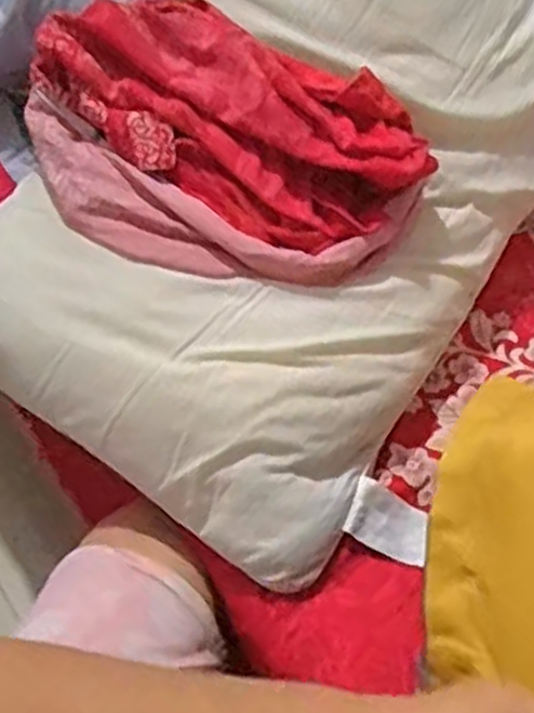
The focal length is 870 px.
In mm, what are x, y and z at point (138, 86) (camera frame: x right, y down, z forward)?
(-111, -233, 732)

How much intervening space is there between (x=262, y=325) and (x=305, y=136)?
167 millimetres

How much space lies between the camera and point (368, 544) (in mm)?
694

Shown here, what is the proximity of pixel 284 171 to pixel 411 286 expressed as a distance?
0.15m

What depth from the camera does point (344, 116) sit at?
2.367ft

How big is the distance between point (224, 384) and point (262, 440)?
0.05 metres

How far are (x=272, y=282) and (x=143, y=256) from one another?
0.351ft

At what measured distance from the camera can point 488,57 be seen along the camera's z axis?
0.77 metres

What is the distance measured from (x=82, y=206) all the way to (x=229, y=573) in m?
0.32

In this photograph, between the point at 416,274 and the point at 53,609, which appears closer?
the point at 53,609

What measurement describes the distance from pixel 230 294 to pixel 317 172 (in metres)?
0.13

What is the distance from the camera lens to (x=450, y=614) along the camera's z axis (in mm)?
513

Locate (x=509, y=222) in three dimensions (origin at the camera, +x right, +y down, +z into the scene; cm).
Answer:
(22.9, -12.7, 80.6)

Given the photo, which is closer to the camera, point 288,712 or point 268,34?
point 288,712

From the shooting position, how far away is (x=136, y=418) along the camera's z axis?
0.68 metres

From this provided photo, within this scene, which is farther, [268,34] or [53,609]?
[268,34]

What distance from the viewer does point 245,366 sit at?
0.68 metres

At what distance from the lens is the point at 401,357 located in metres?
0.73

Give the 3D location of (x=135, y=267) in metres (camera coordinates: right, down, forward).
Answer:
(-0.105, -0.071, 0.692)

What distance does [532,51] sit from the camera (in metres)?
0.78

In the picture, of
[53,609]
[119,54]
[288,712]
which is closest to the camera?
[288,712]

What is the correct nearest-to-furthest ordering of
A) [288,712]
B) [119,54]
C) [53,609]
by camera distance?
1. [288,712]
2. [53,609]
3. [119,54]

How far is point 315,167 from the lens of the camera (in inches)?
28.55
